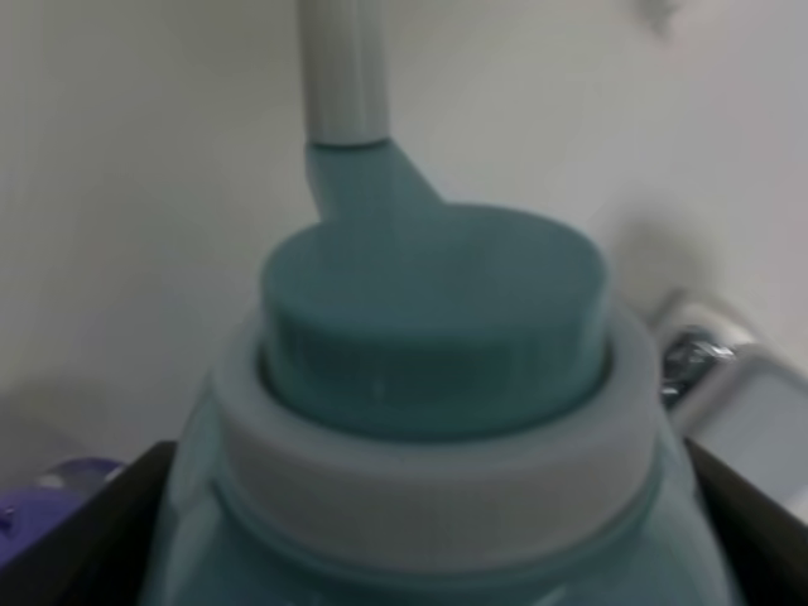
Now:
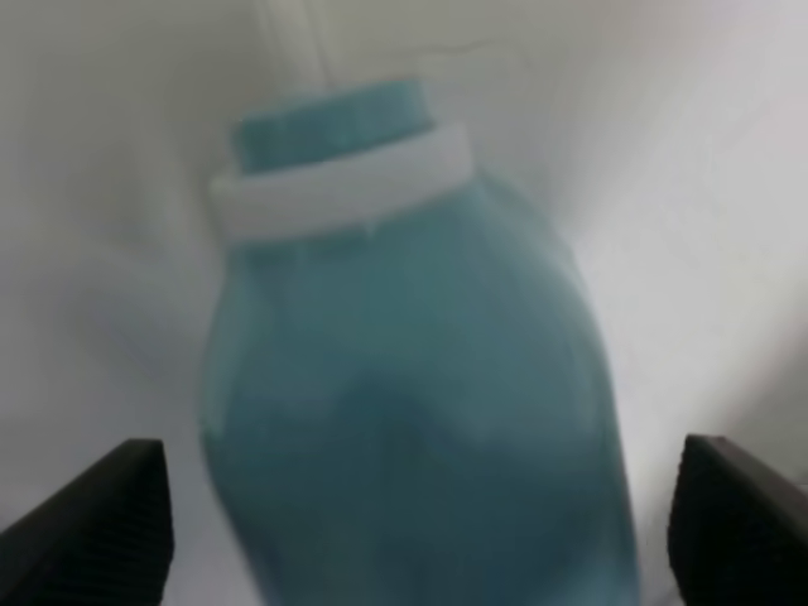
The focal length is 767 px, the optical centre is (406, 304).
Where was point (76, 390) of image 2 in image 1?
[127, 362]
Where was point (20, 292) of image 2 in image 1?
[101, 302]
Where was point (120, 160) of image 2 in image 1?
[162, 229]
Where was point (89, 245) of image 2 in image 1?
[141, 275]
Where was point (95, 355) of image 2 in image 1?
[140, 340]
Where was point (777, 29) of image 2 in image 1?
[502, 159]
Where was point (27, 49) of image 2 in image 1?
[118, 172]
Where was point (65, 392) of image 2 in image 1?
[121, 363]
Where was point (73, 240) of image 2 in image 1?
[133, 272]
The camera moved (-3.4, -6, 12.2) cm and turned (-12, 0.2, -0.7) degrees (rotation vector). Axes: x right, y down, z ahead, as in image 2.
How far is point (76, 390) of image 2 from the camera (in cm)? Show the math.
Same point in image 1: (127, 362)
Lens distortion: small
With the camera's turn undone = (127, 362) rotated by (12, -0.2, 0.7) degrees = (122, 197)
Shift in y = 197 − 390 = -193 px
Pixels from centre = 197 − 304 = -107 px
Depth = (focal length × move down − pixels from centre × move ahead) ÷ shift = (767 × (-6) − (-107) × 12.2) ÷ (-193) = (-4602 − (-1305.4)) ÷ (-193) = -3296.6 ÷ (-193) = 17.1 cm
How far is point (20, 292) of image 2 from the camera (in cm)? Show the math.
Same point in image 1: (101, 302)
Lens distortion: small
With the camera's turn undone = (101, 302) rotated by (12, -0.2, 0.7) degrees = (92, 135)
Shift in y = 135 − 292 = -157 px
Pixels from centre = 135 − 304 = -169 px
Depth = (focal length × move down − pixels from centre × move ahead) ÷ shift = (767 × (-6) − (-169) × 12.2) ÷ (-157) = (-4602 − (-2061.8)) ÷ (-157) = -2540.2 ÷ (-157) = 16.2 cm
